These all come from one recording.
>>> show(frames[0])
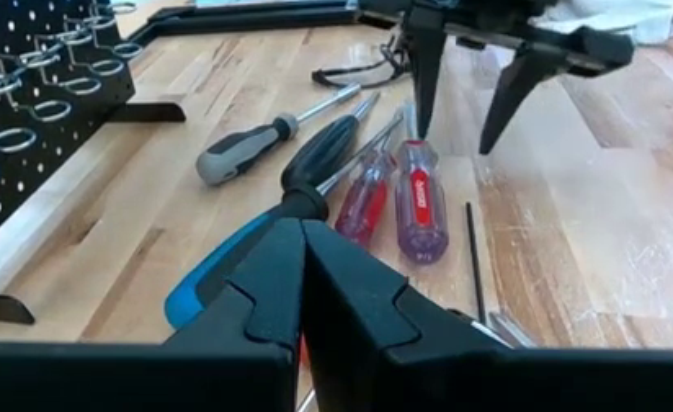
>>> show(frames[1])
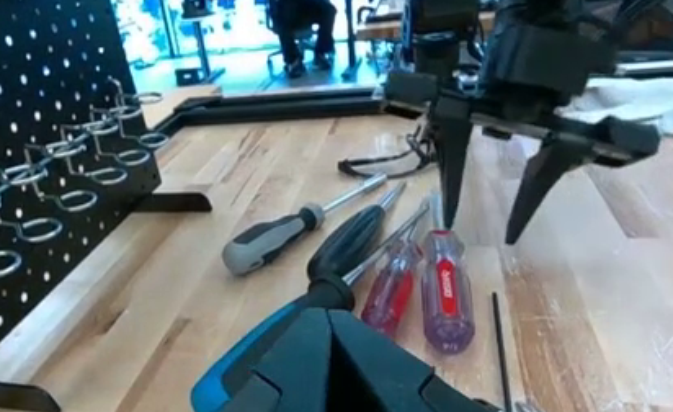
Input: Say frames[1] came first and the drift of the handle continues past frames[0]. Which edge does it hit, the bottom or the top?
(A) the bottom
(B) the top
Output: B
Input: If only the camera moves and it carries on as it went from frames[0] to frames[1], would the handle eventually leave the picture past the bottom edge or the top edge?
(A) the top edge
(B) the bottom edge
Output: B
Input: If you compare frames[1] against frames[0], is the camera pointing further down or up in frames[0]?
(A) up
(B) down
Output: B
